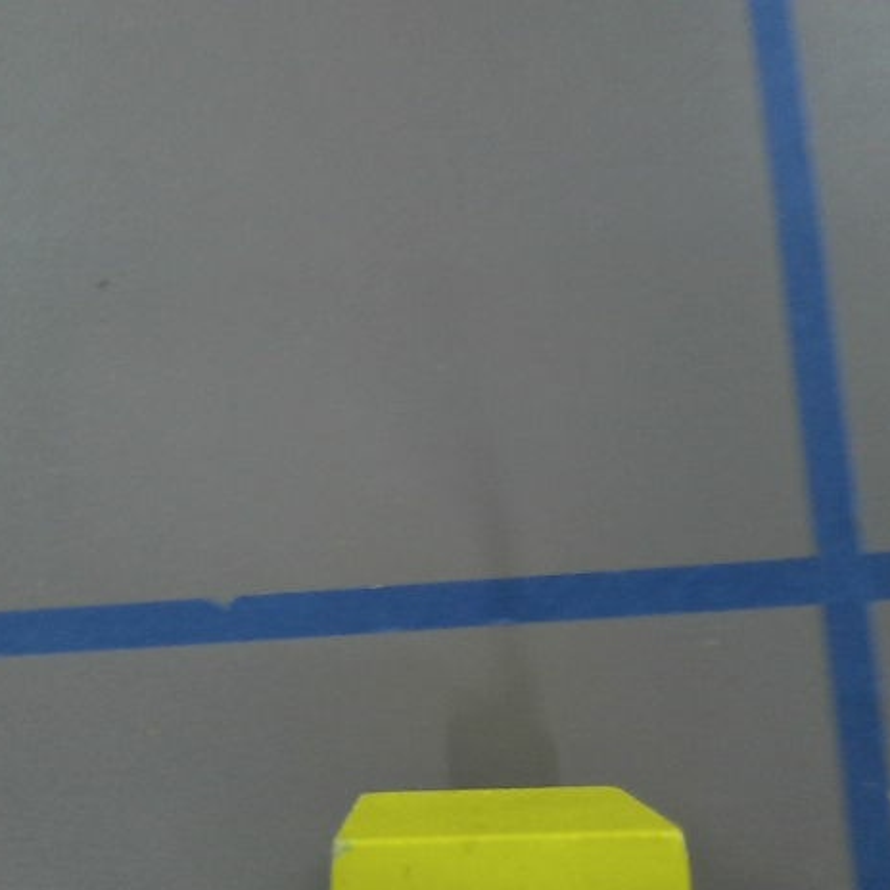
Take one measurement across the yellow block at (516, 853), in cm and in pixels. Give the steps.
Physical size ≈ 5.0 cm
Opposite edges: (334, 853), (685, 853)
Apparent size = 685 - 334 = 351 px
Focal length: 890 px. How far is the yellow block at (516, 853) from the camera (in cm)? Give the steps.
Depth = focal length · physical size / apparent size = 890 · 5.0 / 351 = 12.7 cm
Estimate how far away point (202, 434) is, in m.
0.205
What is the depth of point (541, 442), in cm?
19.7
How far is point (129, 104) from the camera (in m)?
0.223
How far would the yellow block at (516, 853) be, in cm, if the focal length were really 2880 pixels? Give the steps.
Depth = focal length · physical size / apparent size = 2880 · 5.0 / 351 = 41.0 cm
